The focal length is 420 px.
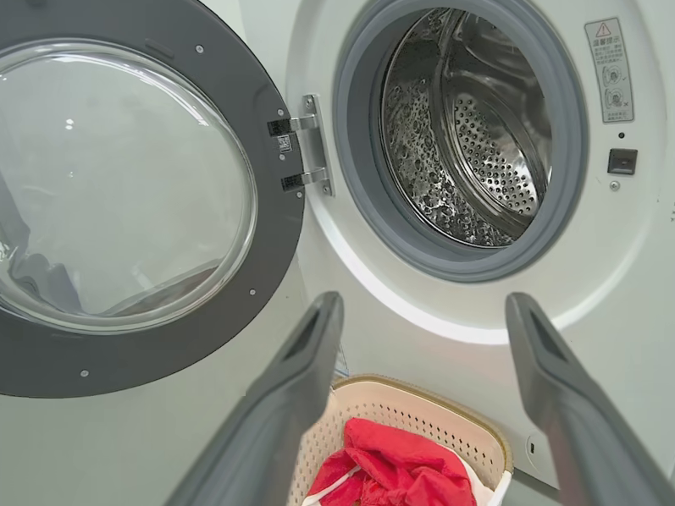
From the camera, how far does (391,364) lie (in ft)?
2.050

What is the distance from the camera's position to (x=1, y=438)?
84.8 centimetres

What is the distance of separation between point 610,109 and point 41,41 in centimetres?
47.8

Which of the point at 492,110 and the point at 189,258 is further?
the point at 492,110

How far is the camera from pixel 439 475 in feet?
1.458

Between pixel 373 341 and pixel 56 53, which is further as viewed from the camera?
pixel 373 341

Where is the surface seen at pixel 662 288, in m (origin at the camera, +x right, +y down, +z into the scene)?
(0.272, 0.027, 0.310)

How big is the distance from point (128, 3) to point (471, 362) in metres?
0.513

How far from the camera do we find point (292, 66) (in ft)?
1.833

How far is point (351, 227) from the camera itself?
0.606 m

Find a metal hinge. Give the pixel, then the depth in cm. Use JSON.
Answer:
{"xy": [315, 145], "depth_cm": 58.8}

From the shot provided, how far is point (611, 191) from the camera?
33.3 centimetres

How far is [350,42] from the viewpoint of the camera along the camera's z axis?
0.495 m

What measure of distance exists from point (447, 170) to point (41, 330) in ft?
2.164

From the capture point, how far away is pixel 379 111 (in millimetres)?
585

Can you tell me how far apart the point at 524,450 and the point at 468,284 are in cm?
23.8

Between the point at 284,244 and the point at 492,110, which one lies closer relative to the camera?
the point at 284,244

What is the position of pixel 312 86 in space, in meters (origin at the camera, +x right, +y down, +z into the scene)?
(-0.028, -0.208, 0.565)
